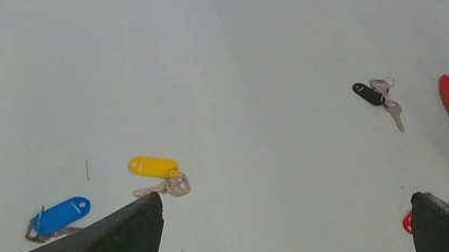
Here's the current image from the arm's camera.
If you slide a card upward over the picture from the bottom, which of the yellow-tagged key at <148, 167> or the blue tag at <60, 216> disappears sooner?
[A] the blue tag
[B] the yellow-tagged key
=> A
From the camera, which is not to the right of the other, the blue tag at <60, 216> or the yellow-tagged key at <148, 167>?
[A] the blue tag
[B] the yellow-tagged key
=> A
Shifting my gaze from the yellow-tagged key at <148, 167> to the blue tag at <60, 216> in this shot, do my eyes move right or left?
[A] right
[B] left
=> B
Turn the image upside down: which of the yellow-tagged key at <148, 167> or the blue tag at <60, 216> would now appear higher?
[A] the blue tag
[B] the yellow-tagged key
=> A
